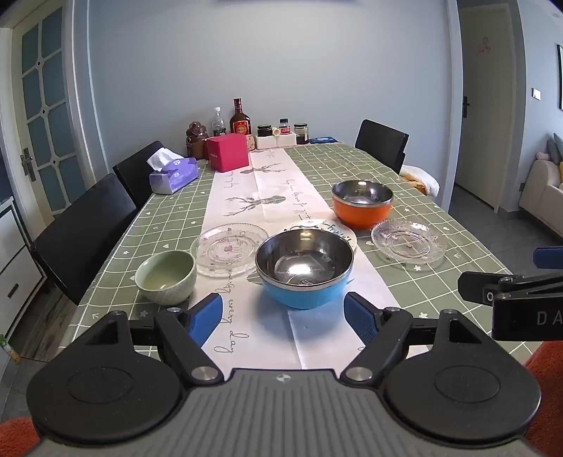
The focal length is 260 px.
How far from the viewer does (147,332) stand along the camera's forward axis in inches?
3.45

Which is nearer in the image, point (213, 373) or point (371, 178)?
point (213, 373)

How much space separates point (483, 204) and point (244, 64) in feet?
8.55

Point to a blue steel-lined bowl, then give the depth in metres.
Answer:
(304,269), 0.367 metres

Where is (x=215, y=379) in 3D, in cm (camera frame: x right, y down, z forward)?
(-1.8, 3.8, 6.0)

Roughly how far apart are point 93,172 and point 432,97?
204.0 centimetres

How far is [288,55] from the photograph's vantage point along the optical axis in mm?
1066

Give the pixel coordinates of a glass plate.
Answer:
[229,248]

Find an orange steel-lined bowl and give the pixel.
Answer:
(361, 204)

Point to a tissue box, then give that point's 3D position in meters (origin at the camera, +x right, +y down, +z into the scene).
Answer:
(172, 173), at (-0.347, -0.194, 0.771)

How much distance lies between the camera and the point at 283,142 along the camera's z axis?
1195 millimetres

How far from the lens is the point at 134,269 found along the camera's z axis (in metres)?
0.45

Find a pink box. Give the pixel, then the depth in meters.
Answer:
[227,151], 0.897 meters

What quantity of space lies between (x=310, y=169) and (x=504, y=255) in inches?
68.99

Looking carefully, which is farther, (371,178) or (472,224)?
(472,224)

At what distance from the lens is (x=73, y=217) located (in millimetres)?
470

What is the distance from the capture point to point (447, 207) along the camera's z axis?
1.65m

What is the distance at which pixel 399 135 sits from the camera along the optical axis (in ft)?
2.67

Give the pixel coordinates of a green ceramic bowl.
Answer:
[166, 276]

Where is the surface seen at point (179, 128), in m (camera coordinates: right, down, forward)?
(-0.511, -0.532, 1.169)

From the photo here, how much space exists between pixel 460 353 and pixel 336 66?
1401 mm

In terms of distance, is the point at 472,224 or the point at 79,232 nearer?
the point at 79,232

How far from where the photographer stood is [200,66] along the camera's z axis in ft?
3.38
